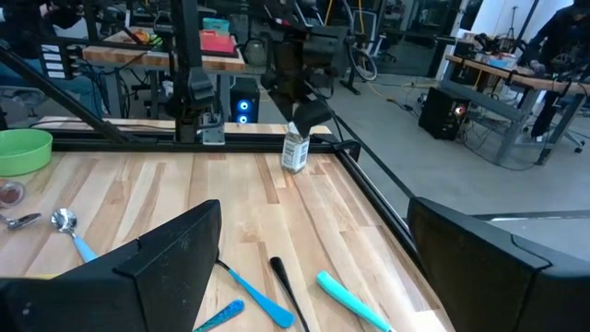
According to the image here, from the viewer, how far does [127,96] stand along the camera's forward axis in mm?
1706

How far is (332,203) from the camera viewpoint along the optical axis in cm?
59.0

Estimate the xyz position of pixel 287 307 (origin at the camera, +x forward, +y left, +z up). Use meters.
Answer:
(0.379, 0.008, -0.181)

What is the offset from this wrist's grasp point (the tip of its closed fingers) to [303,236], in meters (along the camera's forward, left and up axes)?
(0.388, -0.006, -0.100)

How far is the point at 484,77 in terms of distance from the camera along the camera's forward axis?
341.9 cm

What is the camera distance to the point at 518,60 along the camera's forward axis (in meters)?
3.034

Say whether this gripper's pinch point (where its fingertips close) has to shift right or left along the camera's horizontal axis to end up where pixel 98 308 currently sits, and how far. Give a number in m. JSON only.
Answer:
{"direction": "left", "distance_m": 0.043}

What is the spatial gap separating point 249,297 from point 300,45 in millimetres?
382

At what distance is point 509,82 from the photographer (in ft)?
9.761

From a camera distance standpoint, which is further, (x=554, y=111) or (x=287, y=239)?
(x=554, y=111)

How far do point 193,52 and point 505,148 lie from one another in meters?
3.286

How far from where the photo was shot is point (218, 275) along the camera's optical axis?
0.410 m

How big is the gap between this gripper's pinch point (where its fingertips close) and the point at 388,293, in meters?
0.368

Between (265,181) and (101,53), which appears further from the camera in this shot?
(101,53)

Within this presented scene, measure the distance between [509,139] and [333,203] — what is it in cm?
310.6

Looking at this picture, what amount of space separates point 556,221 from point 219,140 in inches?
105.28

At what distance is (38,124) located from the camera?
2.338 ft

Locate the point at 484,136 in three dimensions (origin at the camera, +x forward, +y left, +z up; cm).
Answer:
(335.1, -214.4, 30.8)

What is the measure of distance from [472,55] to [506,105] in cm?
77.4

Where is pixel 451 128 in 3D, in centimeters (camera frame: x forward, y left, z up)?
(337.3, -177.8, 40.3)

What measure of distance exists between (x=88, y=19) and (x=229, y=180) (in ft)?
4.860

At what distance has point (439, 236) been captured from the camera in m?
0.095

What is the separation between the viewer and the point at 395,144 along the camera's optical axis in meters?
3.149

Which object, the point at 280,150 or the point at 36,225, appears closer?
the point at 36,225

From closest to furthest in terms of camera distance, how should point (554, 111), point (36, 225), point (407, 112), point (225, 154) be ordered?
point (36, 225) < point (225, 154) < point (554, 111) < point (407, 112)

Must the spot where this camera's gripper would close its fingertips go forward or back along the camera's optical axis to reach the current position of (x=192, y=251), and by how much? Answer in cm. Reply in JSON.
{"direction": "back", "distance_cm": 2.6}

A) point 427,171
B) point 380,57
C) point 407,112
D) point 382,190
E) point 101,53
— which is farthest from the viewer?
point 380,57
